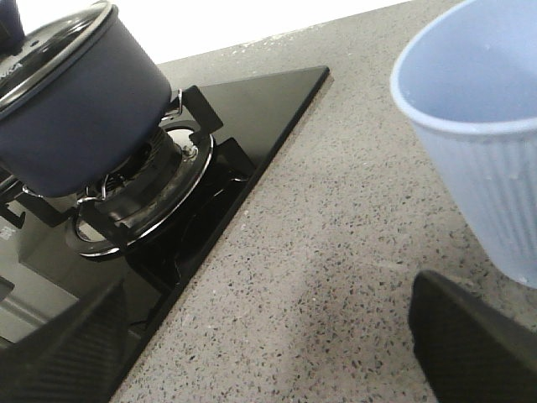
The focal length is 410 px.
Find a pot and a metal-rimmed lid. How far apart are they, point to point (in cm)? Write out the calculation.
Pot: pixel (85, 96), depth ≈ 29.2 cm
Metal-rimmed lid: pixel (44, 50), depth ≈ 30.0 cm
Gap in the image plane ≈ 4.8 cm
Depth gap = 30.0 - 29.2 = 0.8 cm
Distance = sqrt(gap in the image plane^2 + depth gap^2) = sqrt(4.8^2 + 0.8^2) = 4.9 cm
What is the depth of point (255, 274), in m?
0.27
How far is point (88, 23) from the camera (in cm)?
31.0
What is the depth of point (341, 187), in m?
0.28
